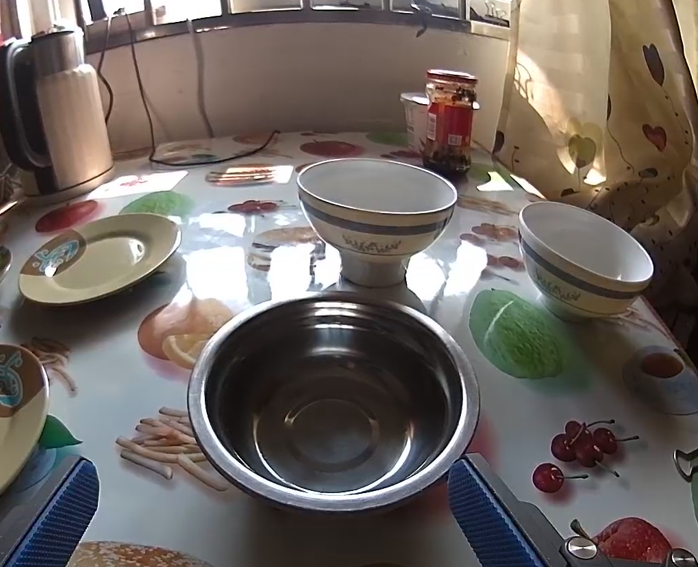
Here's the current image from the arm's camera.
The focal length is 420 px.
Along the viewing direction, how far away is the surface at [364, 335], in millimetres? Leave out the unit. 227
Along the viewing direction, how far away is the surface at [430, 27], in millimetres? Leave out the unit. 645
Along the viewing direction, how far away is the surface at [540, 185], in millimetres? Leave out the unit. 634
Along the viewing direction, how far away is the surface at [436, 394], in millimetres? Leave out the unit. 197
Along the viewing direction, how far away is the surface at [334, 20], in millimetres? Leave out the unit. 633
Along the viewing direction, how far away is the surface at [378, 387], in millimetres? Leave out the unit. 222
